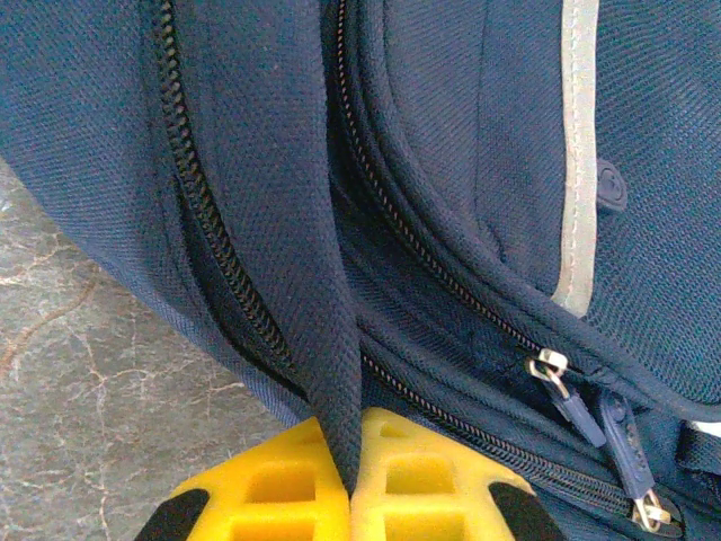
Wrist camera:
> If you were aiming the camera, would you swing it left or right to put the zip slider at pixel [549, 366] dead centre?
right
> Which side of the gripper, right or left, faces toward the zip slider in the camera image?
right
